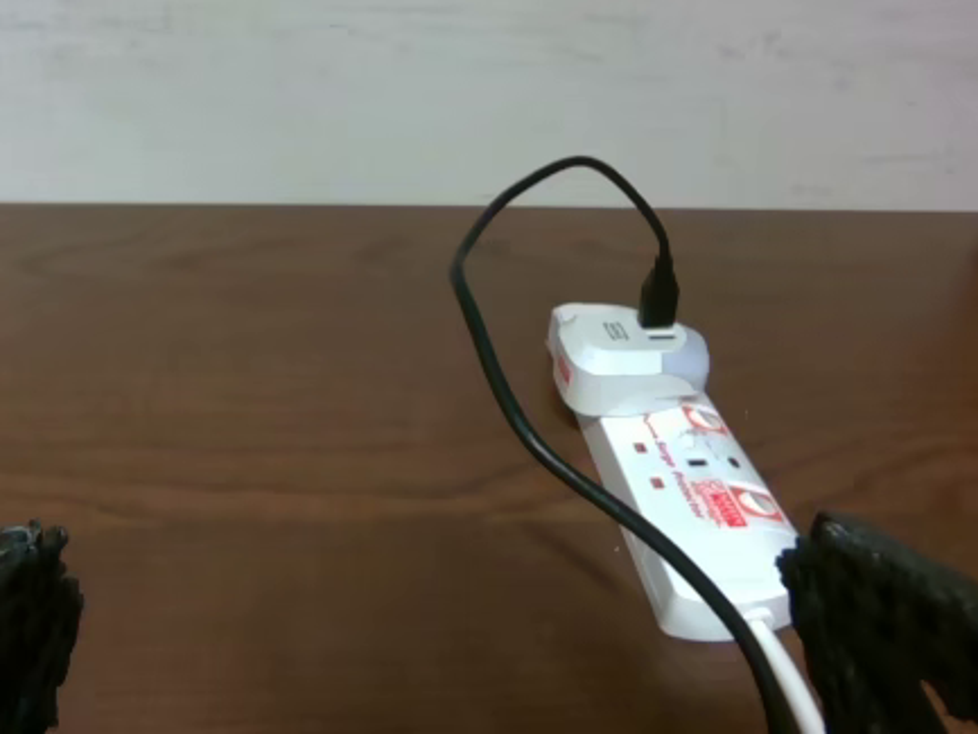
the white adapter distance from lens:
313mm
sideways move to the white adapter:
110mm right
